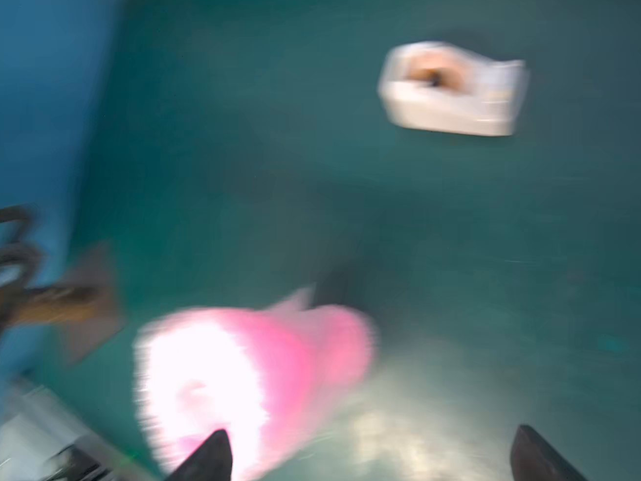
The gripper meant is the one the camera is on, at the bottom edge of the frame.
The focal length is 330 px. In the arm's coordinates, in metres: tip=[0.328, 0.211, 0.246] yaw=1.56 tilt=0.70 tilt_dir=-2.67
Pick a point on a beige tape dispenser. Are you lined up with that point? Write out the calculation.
Beige tape dispenser: at (453, 91)
Where the gripper would land, going straight down: (454, 364)
Error right in the image ≈ 0.012 m
Error up in the image ≈ 0.231 m
Image right, in the arm's axes = (cos(yaw), sin(yaw)) = (cos(1.56), sin(1.56)) = (0.011, 1.000)
Image up, in the arm's axes = (-sin(yaw), cos(yaw)) = (-1.000, 0.011)
Move = error right * image right + error up * image up = 0.012 * (0.011, 1.000) + 0.231 * (-1.000, 0.011) = (-0.231, 0.015) m
New position = tip + move = (0.328, 0.211) + (-0.231, 0.015) = (0.097, 0.226) m
Length of the move = sqrt((-0.231)^2 + 0.015^2) = 0.231 m
Lined up (within 0.02 m)? 0.231 >= 0.02, so no
